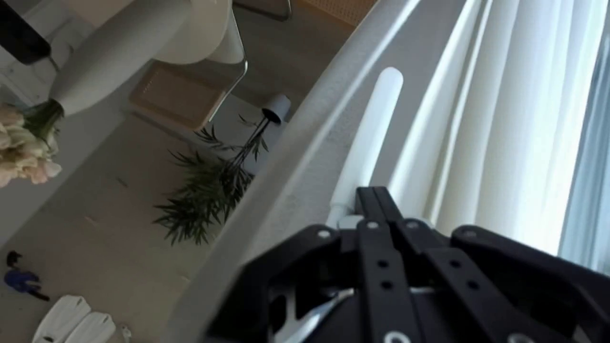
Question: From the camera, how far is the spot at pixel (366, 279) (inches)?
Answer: About 3.6 in from the camera.

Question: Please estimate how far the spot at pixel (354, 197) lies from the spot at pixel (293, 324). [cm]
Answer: Straight line: 7.0 cm.

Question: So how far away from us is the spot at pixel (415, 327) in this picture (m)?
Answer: Somewhere near 0.073 m.

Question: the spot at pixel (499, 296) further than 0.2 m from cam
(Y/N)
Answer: N.

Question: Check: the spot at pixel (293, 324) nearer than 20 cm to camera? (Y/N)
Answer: Y.

